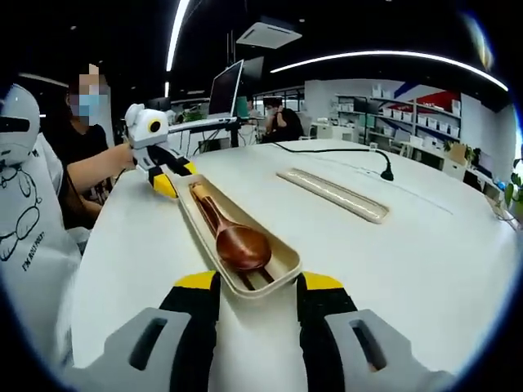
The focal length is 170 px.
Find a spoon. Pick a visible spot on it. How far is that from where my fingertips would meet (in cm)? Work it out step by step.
Where the fingertips would meet: pixel (274, 265), depth: about 12.8 cm
Spoon: pixel (242, 247), depth: about 11.8 cm
Forward = object depth - fingertip depth = 11.8 - 12.8 = -1.0 cm
Right of the fingertips: about -2.4 cm
Down from the fingertips: about -1.9 cm
Total distance = sqrt(forward^2 + right^2 + down^2) = sqrt((-1.0)^2 + (-2.4)^2 + (-1.9)^2) = 3.2 cm
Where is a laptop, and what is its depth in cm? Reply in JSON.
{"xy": [225, 83], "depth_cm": 62.4}
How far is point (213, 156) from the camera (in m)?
0.549
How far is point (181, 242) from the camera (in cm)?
17.2
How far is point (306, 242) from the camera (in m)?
0.170
